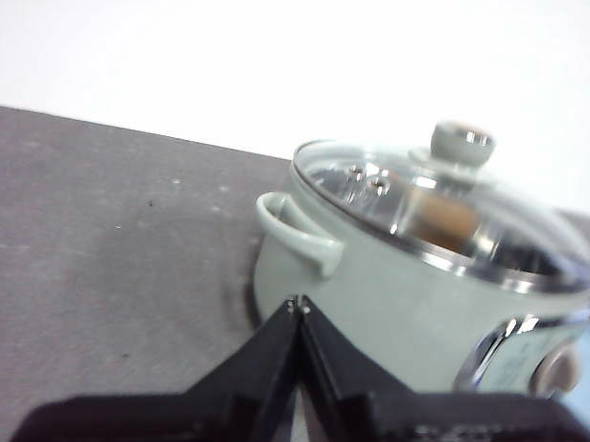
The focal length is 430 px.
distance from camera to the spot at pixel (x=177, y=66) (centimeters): 71.9
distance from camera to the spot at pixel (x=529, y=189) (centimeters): 99.9
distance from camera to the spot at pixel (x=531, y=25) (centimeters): 81.1
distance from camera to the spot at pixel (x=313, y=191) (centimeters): 28.7
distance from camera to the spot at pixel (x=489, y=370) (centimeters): 25.2
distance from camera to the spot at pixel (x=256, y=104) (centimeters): 77.7
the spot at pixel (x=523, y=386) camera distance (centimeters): 26.4
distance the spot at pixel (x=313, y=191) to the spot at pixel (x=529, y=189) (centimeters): 88.6
